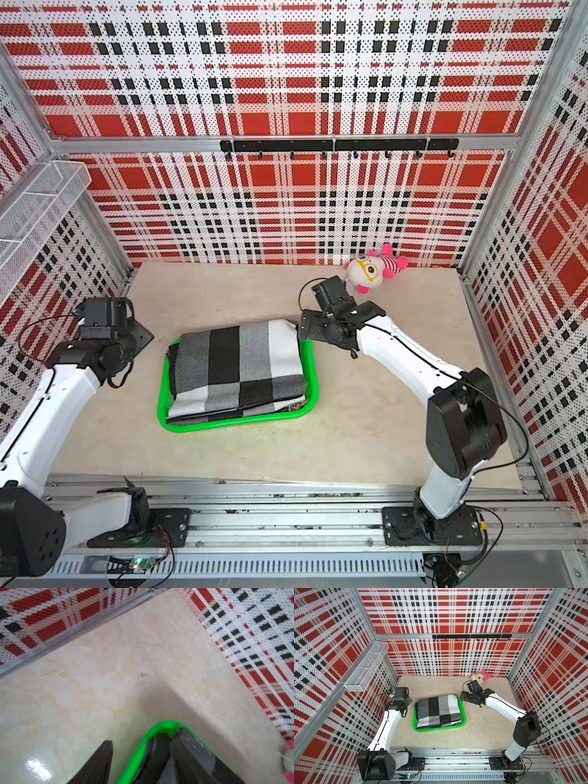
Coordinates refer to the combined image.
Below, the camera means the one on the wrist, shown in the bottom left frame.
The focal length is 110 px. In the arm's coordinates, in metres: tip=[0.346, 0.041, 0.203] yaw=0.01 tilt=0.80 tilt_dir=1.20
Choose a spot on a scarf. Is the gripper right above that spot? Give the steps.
Scarf: pixel (157, 749)
Going straight down, the gripper lands at: (112, 724)
Error right in the image ≈ 0.060 m
Error up in the image ≈ -0.029 m
Image right, in the arm's axes = (cos(yaw), sin(yaw)) = (cos(0.01), sin(0.01)) = (1.000, 0.010)
Image up, in the arm's axes = (-sin(yaw), cos(yaw)) = (-0.010, 1.000)
Move = error right * image right + error up * image up = 0.060 * (1.000, 0.010) + (-0.029) * (-0.010, 1.000) = (0.060, -0.028) m
New position = tip + move = (0.346, 0.041) + (0.060, -0.028) = (0.406, 0.013) m
Distance to move = sqrt(0.060^2 + (-0.028)^2) = 0.066 m
Lined up (within 0.02 m)? 0.066 >= 0.02, so no
